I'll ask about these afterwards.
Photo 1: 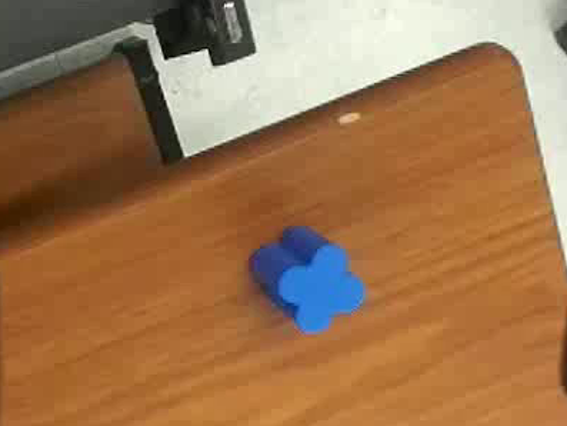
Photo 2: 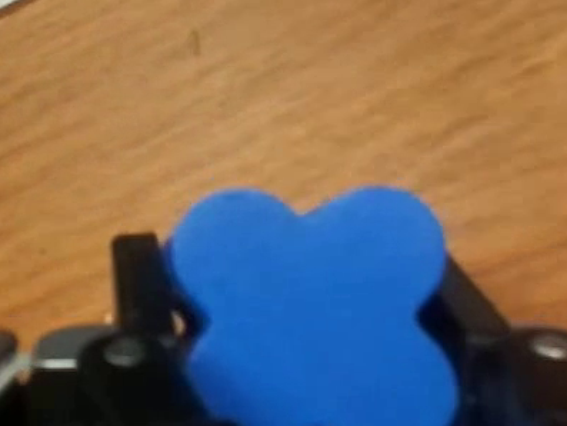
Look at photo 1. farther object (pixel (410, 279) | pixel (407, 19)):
pixel (407, 19)
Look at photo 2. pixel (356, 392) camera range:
140 millimetres
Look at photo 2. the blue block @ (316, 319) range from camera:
144 millimetres
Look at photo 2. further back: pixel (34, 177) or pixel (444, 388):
pixel (34, 177)
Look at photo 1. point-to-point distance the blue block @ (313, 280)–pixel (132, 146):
781 millimetres
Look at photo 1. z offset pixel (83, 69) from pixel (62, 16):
723 millimetres
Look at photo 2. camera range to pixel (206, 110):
221 millimetres
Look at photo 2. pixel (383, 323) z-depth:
144 millimetres
